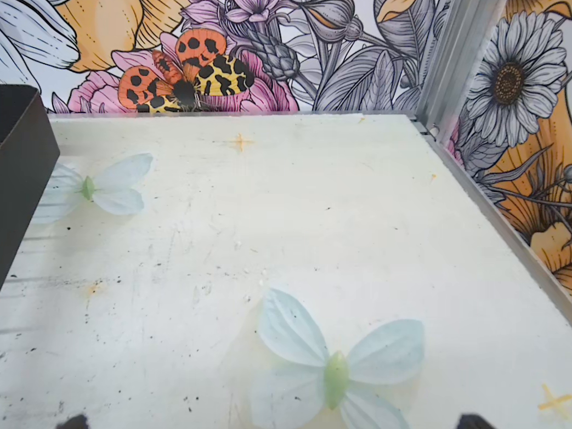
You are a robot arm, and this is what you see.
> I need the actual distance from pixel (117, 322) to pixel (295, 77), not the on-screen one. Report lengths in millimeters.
About 330 mm
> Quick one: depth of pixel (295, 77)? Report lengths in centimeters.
About 44.3 cm
